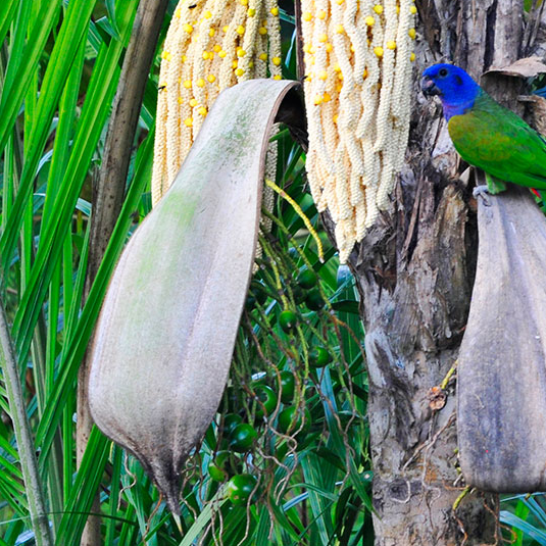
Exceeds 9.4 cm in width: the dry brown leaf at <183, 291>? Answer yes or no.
Yes.
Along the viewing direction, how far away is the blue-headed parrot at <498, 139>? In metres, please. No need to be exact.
1.54 m.
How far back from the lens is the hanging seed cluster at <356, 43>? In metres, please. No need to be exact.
1.51 m.
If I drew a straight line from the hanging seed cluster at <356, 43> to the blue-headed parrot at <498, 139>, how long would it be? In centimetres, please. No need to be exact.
19 cm.
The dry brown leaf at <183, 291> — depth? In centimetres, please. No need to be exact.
146 cm.
